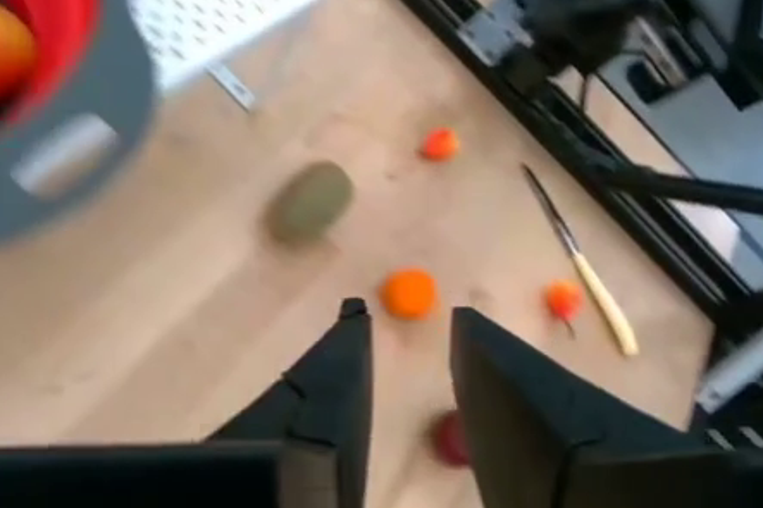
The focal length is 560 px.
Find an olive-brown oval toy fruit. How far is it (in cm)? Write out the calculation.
Location: (310, 204)
Opposite edges: (275, 239), (343, 171)
Apparent size = √((343 - 275)² + (239 - 171)²) = 96 px
Actual size ≈ 7.4 cm
Depth = focal length × actual size / apparent size = 560 × 7.4 / 96 = 43.2 cm
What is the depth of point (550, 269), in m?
0.55
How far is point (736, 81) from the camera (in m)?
0.83
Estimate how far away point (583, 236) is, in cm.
59.3
